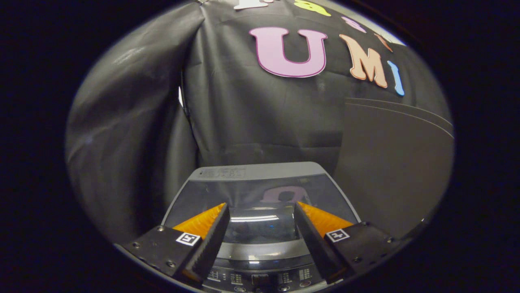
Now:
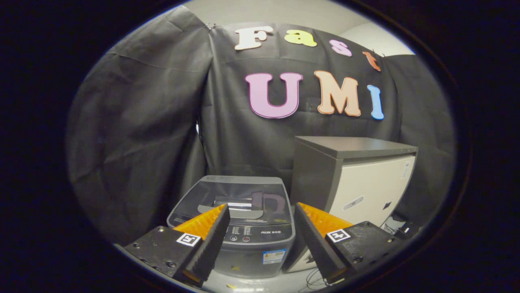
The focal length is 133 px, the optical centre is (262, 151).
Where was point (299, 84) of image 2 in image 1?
[323, 42]
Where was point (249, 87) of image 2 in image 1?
[256, 41]
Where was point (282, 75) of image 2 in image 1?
[301, 31]
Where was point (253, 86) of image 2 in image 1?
[261, 41]
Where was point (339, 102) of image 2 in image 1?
[368, 69]
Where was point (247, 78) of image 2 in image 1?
[252, 31]
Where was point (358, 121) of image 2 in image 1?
[385, 93]
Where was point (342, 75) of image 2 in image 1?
[364, 46]
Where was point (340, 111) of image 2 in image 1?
[371, 79]
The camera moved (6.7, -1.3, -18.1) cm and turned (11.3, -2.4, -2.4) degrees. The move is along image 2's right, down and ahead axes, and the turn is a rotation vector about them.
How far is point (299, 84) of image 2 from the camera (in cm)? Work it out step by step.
Match in image 1: (323, 42)
Lens distortion: too large to triangulate
Depth by eye: about 50.3 cm
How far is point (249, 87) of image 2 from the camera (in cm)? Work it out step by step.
Match in image 1: (256, 41)
Lens distortion: too large to triangulate
Depth by eye: about 51.3 cm
